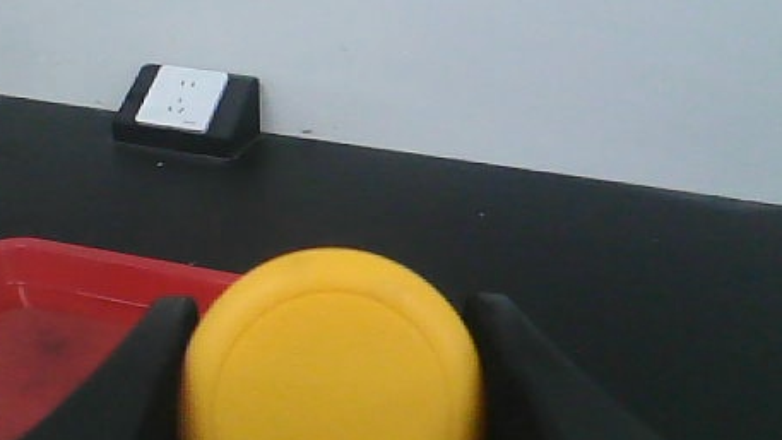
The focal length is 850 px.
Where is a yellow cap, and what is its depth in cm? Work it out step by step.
Location: (332, 389)
Endpoints: (183, 414), (481, 414)
Size in pixels = 481 − 183 = 298 px
Real size ≈ 3.6 cm
Distance = focal length × real size / size in pixels = 850 × 3.6 / 298 = 10.3 cm
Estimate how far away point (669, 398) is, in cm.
58.2
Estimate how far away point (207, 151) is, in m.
0.940
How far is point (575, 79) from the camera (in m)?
0.883
